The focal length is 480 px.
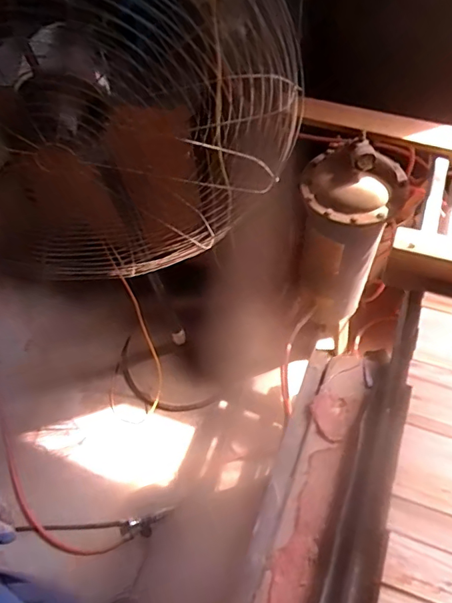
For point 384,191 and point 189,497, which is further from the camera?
point 189,497

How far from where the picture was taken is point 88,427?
5.032ft

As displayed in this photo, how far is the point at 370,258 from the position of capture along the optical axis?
4.171ft

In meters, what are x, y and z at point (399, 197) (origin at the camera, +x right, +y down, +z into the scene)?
(0.399, -0.238, 1.112)

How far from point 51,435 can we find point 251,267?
0.827m

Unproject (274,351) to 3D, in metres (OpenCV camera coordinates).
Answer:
(0.153, 0.159, 1.527)

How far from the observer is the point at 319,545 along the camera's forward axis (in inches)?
26.26

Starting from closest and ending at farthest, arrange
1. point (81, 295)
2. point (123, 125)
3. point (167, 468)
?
point (123, 125) < point (167, 468) < point (81, 295)

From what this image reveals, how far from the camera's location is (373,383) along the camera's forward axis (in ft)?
2.591

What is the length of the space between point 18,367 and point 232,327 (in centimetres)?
76.3

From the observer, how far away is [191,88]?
2.548 feet

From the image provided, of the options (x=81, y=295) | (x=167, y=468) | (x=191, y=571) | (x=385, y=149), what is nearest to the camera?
(x=385, y=149)

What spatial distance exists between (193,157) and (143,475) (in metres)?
1.007

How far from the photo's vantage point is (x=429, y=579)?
560mm

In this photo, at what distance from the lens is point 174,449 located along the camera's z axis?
59.16 inches

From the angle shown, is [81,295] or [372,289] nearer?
[372,289]

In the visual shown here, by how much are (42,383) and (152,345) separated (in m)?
0.399

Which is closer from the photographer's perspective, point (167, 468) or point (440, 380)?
point (440, 380)

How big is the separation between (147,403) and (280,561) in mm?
956

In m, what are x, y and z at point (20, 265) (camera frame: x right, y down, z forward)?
(-0.792, -0.137, 1.862)

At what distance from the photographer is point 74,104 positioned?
0.683 metres

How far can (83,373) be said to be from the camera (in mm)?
1653

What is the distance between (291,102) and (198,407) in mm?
1035
